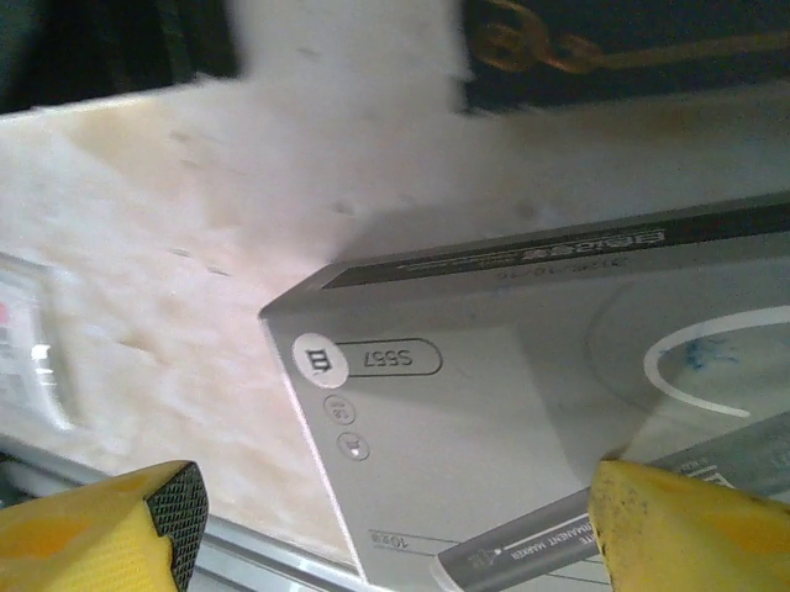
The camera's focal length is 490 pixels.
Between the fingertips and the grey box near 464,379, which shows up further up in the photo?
The grey box near 464,379.
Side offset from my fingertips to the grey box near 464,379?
0.5 inches to the right.
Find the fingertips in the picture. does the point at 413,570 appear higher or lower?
Lower.
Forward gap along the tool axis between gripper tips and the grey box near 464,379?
0.3 inches.
